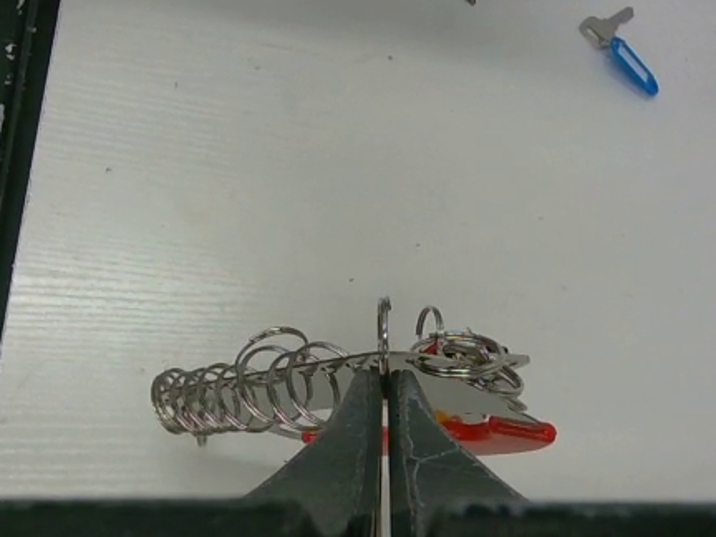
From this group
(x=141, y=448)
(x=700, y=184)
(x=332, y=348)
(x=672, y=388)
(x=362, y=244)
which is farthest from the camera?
(x=700, y=184)

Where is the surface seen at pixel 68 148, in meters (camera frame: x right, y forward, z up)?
(-0.136, 0.317, 0.056)

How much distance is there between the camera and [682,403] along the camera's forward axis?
1.180 ft

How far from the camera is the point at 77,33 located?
33.7cm

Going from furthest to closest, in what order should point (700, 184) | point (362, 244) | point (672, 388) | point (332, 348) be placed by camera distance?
point (700, 184) > point (672, 388) > point (362, 244) > point (332, 348)

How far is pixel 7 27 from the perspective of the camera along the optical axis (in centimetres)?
32.6

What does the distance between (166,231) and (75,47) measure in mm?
106

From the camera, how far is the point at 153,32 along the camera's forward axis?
1.141ft

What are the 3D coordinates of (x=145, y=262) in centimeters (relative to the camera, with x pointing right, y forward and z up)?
(-9.9, 30.8, 0.2)

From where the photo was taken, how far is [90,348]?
290mm

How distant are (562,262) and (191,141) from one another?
21.3 cm

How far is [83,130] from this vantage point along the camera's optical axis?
32.2 centimetres

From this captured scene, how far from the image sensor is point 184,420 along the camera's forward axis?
0.270 metres

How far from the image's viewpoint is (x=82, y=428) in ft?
0.915

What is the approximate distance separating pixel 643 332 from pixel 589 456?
0.084 meters

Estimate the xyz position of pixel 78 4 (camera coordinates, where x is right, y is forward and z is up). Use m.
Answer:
(-0.141, 0.342, 0.133)

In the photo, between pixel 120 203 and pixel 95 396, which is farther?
pixel 120 203

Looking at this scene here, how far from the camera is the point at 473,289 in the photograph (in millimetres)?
348

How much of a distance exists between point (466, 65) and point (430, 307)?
0.158 meters

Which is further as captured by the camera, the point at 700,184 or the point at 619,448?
the point at 700,184

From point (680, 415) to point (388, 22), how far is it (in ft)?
0.936

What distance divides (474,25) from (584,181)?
0.387 feet

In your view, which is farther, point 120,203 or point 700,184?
point 700,184
